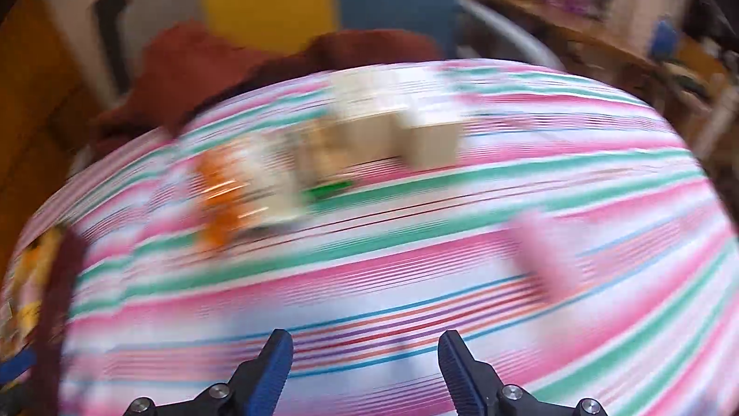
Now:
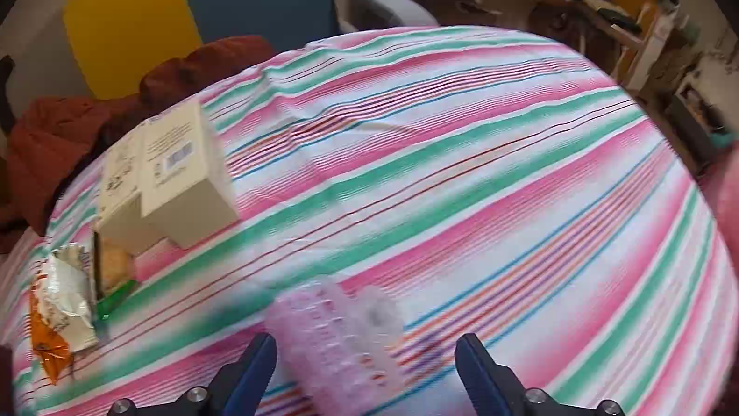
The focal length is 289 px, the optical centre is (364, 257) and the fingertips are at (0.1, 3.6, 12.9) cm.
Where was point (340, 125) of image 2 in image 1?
[521, 126]
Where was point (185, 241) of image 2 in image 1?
[417, 165]
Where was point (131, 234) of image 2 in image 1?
[371, 141]
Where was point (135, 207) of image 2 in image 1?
[386, 120]
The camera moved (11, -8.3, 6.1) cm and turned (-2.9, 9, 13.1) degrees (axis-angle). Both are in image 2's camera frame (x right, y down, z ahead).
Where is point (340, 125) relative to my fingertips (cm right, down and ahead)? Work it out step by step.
Match in image 1: (521, 126)
Lens distortion: too large to triangulate
Depth: about 20.7 cm
Right of the camera: about -1.8 cm
Down from the camera: about -10.3 cm
From the fingertips = (right, down, depth) - fingertips = (-1.8, -10.3, 20.7) - (0.1, 3.6, 12.9) = (-1.9, -13.9, 7.8) cm
Between the fingers? no
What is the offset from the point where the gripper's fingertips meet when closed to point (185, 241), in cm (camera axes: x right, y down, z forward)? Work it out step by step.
Match in image 1: (417, 165)
Lens distortion: too large to triangulate
Depth: about 16.9 cm
Right of the camera: about -12.2 cm
Down from the camera: about -1.1 cm
From the fingertips = (right, down, depth) - fingertips = (-12.2, -1.1, 16.9) - (0.1, 3.6, 12.9) = (-12.3, -4.7, 4.0) cm
Between the fingers? no
